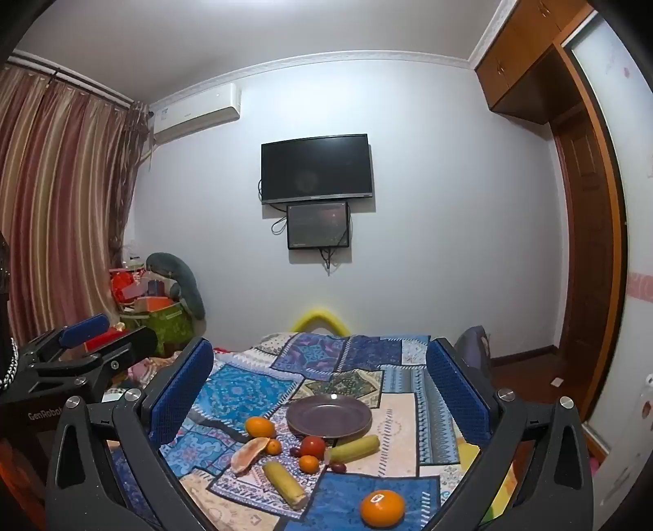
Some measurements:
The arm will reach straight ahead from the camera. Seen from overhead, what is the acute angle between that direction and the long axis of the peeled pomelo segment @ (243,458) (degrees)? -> 22°
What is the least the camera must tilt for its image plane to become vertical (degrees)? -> 5°
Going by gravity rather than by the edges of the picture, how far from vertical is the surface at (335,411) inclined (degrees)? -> 88°
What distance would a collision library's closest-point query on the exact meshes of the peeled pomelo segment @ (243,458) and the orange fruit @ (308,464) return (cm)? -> 7.8 cm
